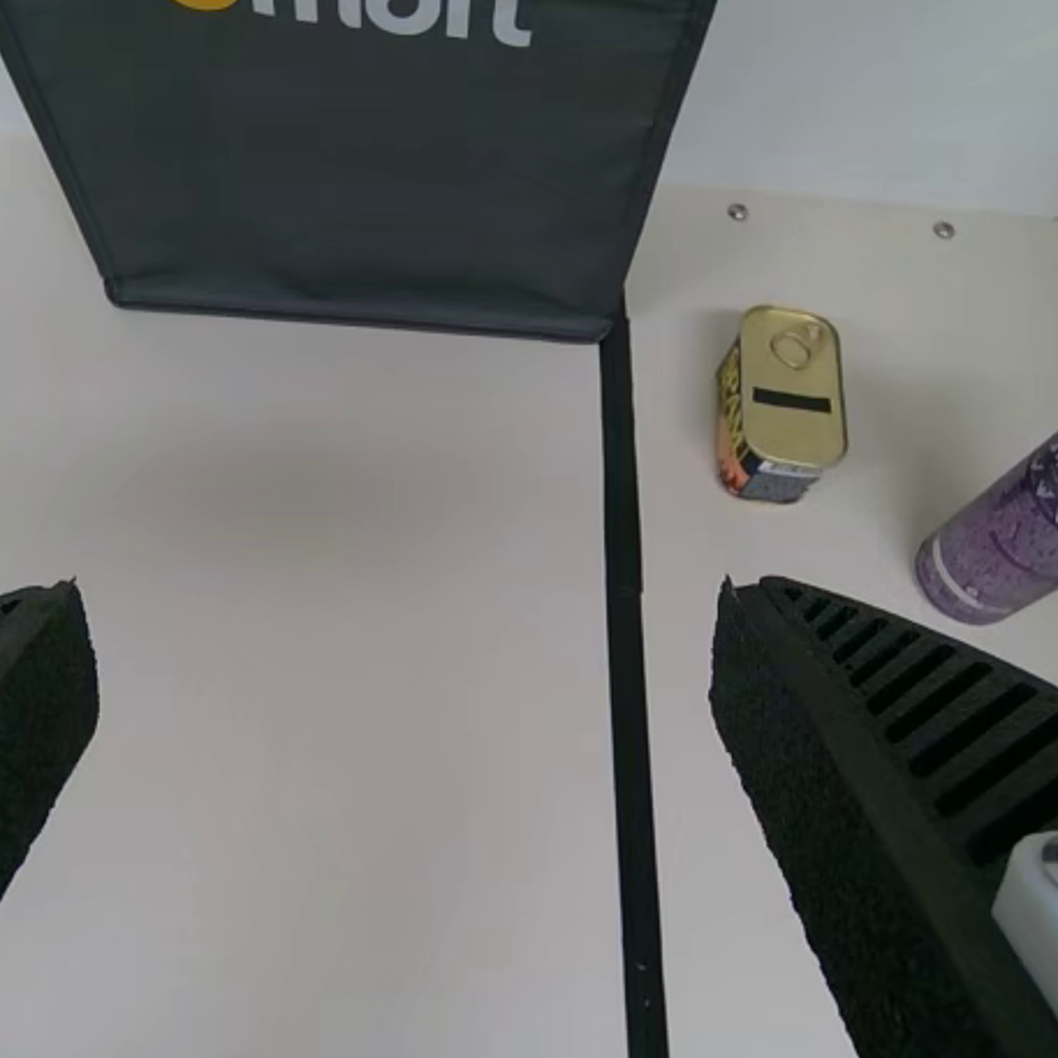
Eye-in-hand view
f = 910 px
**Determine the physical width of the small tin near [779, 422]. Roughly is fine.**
~6 cm.

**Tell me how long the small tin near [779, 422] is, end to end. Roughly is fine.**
~11 cm.

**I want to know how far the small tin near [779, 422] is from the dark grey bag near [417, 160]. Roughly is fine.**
~23 cm.

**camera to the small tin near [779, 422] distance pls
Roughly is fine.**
~47 cm.

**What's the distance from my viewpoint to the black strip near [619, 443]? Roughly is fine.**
~51 cm.

